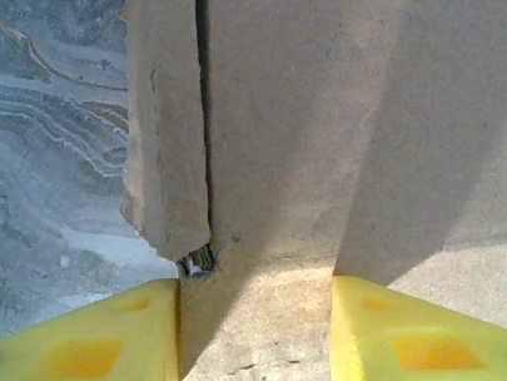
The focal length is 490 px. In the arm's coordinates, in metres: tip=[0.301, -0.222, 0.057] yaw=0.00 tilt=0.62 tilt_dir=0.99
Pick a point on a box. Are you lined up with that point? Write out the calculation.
Box: pixel (339, 45)
Spot straight below the gripper: (252, 306)
Error right in the picture ≈ 0.011 m
Error up in the picture ≈ 0.048 m
Picture right, in the arm's axes = (cos(yaw), sin(yaw)) = (cos(0.00), sin(0.00)) = (1.000, 0.000)
Picture up, in the arm's axes = (-sin(yaw), cos(yaw)) = (0.000, 1.000)
Move = error right × picture right + error up × picture up = 0.011 × (1.000, 0.000) + 0.048 × (0.000, 1.000) = (0.011, 0.048) m
Goal = tip + move = (0.301, -0.222) + (0.011, 0.048) = (0.312, -0.174) m
Length of the move = √(0.011² + 0.048²) = 0.049 m
Lined up (within 0.02 m)? 0.049 ≥ 0.02, so no
